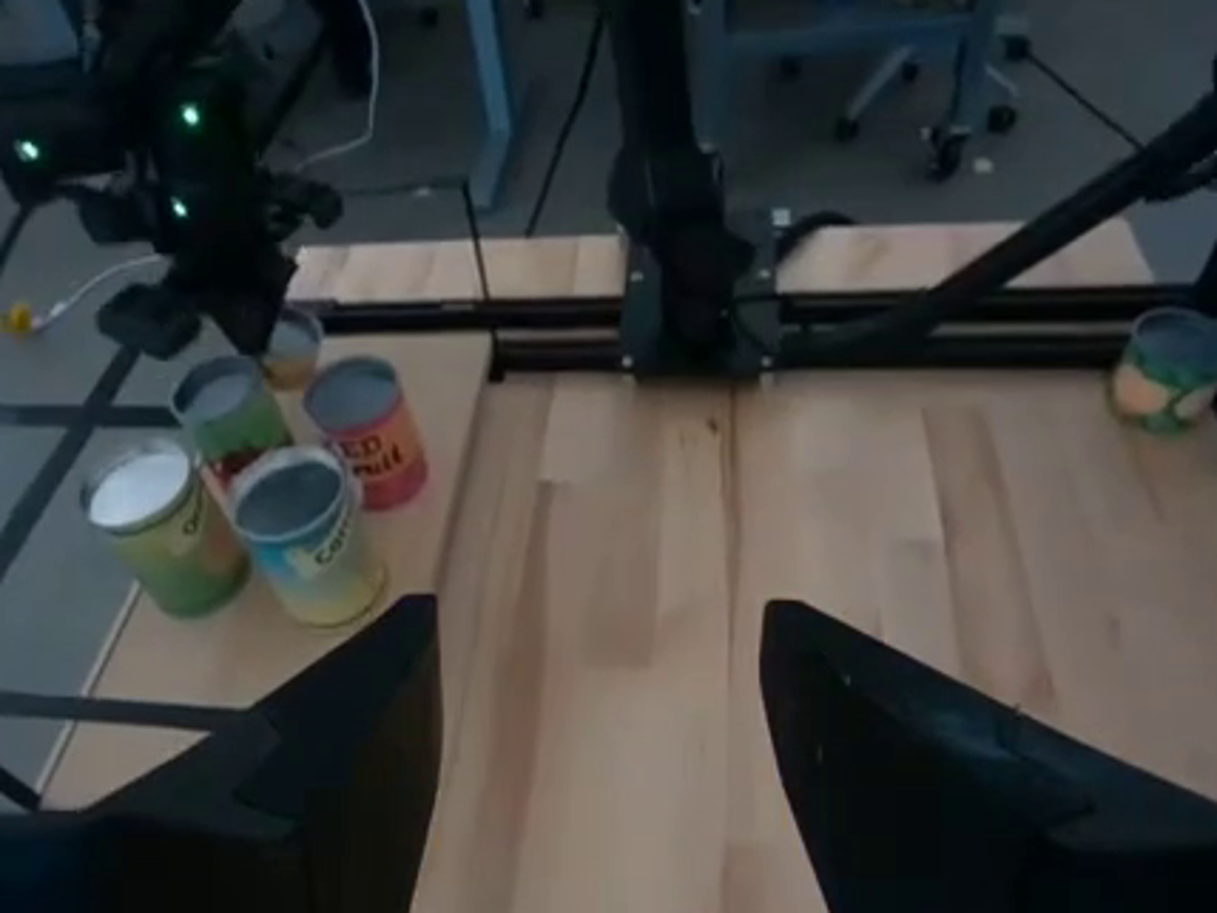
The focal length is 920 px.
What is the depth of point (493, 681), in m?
0.583
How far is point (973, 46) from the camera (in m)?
2.081
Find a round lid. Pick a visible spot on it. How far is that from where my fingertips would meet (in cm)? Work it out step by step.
Where the fingertips would meet: at (623, 650), depth ≈ 11.0 cm
Round lid: at (143, 482), depth ≈ 53.9 cm
Ahead = object depth − fingertip depth = 53.9 − 11.0 = 42.9 cm
Right of the fingertips ≈ -24.1 cm
Down from the fingertips ≈ -2.3 cm
Distance = √(ahead² + right² + down²) = √(42.9² + (-24.1)² + (-2.3)²) = 49.3 cm
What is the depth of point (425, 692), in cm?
8.7
